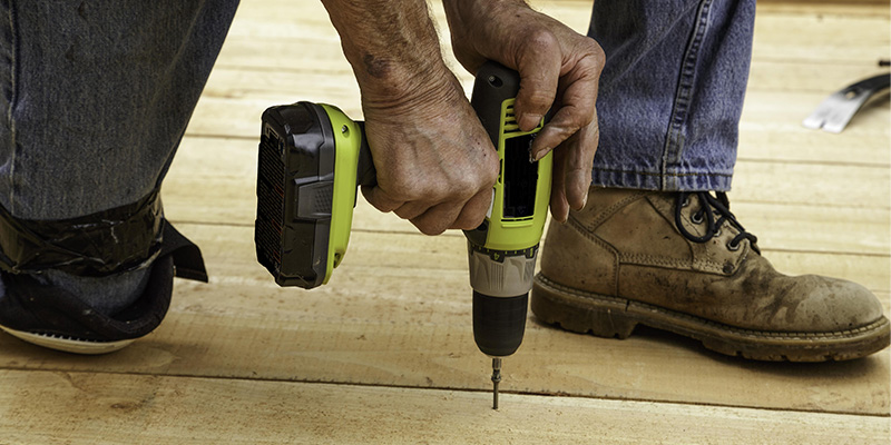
Question: Do you know how wide the cordless drill is?
[a] 5 cm [b] 13 cm [c] 8 cm [d] 21 cm
Answer: [d] 21 cm

